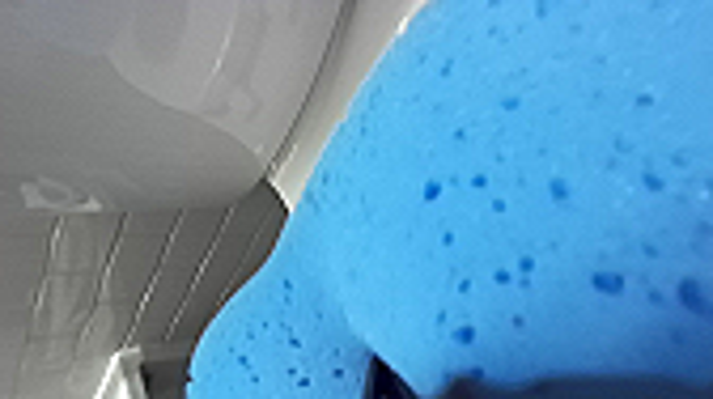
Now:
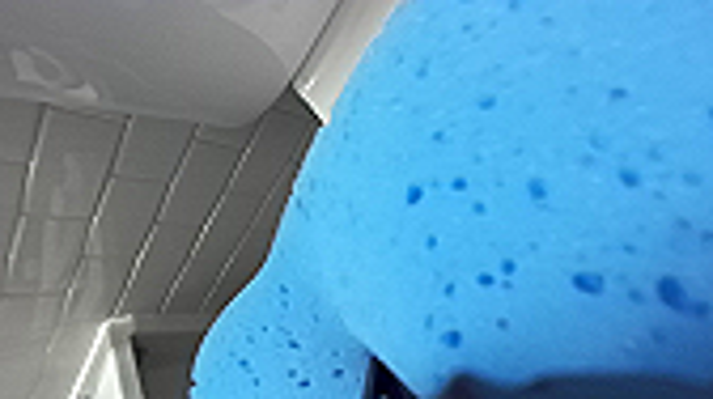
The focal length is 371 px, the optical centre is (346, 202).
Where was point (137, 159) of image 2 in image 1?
[141, 220]
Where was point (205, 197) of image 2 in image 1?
[201, 243]
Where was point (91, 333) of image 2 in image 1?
[104, 363]
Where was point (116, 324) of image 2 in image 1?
[125, 356]
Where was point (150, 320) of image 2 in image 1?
[157, 349]
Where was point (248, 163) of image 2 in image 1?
[236, 212]
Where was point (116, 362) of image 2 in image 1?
[128, 389]
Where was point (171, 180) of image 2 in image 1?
[171, 233]
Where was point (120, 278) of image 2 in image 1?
[129, 316]
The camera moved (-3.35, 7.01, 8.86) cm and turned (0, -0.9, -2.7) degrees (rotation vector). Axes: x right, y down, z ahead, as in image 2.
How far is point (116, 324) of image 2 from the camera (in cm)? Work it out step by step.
Same point in image 1: (125, 356)
Lens distortion: small
Corrected for the turn = (125, 356) rotated by (0, 0.9, 2.7) degrees = (126, 344)
Shift in y = 344 - 324 = 20 px
Pixels from centre = 344 - 202 = 142 px
Depth = (focal length * move down - pixels from centre * move ahead) / shift = (371 * 7.01 - 142 * 8.86) / 20 = (2600.71 - 1258.12) / 20 = 1342.59 / 20 = 67.1 cm
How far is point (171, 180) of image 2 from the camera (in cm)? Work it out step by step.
Same point in image 1: (171, 233)
Lens distortion: small
Corrected for the turn = (171, 233) rotated by (0, 0.9, 2.7) degrees = (177, 225)
Shift in y = 225 - 180 = 45 px
Pixels from centre = 225 - 202 = 23 px
Depth = (focal length * move down - pixels from centre * move ahead) / shift = (371 * 7.01 - 23 * 8.86) / 45 = (2600.71 - 203.78) / 45 = 2396.93 / 45 = 53.3 cm
